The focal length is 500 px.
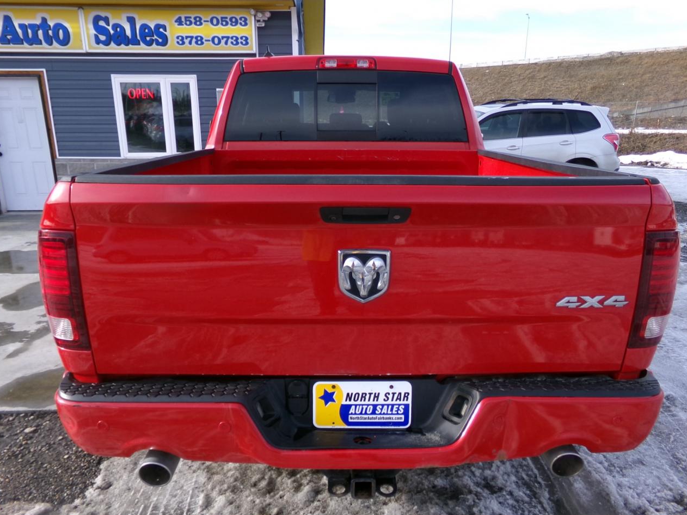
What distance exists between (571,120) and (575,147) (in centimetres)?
57

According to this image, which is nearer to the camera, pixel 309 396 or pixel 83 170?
pixel 309 396

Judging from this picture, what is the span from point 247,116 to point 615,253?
2.65 metres

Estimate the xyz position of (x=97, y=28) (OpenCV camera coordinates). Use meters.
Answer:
(-4.37, -4.07, 9.11)

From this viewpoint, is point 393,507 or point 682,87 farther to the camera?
point 682,87

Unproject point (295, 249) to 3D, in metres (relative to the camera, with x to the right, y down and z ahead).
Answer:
(-0.16, -0.03, 1.70)

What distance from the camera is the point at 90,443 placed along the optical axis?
185 cm

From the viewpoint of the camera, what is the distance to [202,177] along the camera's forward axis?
67.4 inches

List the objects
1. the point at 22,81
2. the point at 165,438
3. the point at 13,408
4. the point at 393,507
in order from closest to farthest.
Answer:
the point at 165,438
the point at 393,507
the point at 13,408
the point at 22,81

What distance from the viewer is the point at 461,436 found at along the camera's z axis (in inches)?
70.7

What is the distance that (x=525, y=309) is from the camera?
176 centimetres

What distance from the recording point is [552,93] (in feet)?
184

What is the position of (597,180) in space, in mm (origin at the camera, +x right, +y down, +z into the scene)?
(867, -262, 1710)

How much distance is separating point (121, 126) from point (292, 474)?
29.2 feet

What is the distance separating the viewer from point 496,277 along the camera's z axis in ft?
5.67

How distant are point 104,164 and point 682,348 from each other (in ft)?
32.0

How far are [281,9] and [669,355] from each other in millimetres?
8073

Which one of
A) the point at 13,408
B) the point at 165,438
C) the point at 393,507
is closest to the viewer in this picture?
the point at 165,438

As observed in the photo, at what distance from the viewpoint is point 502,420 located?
180 centimetres

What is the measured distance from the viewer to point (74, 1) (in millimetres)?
8867

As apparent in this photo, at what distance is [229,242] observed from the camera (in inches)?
66.9

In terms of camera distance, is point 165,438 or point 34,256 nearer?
point 165,438

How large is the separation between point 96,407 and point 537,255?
5.36ft
